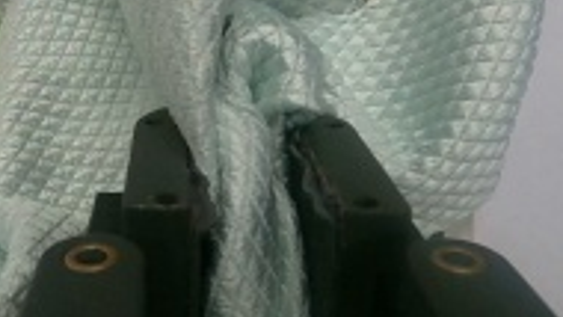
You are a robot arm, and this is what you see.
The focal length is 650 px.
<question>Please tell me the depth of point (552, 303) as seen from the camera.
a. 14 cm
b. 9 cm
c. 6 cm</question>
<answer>a</answer>
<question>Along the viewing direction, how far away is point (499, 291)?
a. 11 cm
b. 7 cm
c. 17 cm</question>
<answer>b</answer>
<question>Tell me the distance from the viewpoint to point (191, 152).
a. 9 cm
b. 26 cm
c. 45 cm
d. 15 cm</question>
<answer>a</answer>
